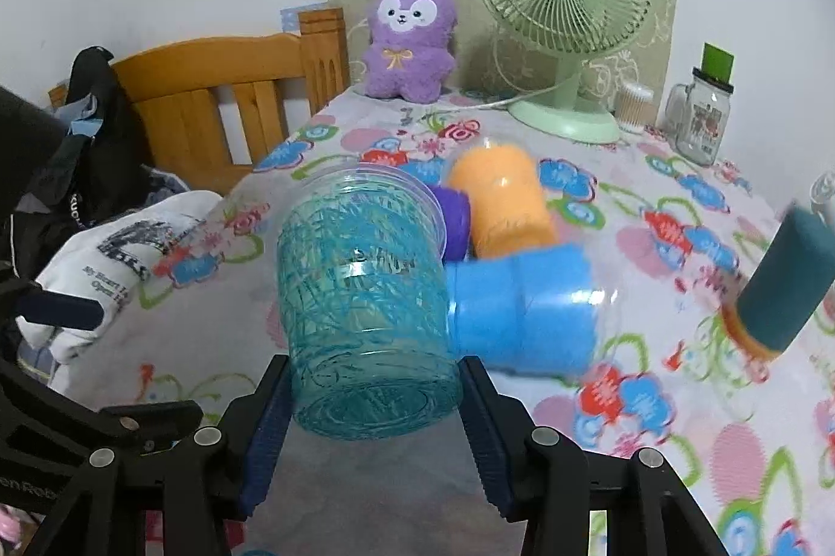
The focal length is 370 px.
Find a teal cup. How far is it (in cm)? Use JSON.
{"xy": [367, 303], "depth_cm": 10.3}
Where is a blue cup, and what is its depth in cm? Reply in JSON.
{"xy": [524, 316], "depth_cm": 15.0}
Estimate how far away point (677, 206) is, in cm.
30.0
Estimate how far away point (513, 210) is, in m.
0.21
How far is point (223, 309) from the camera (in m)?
0.23
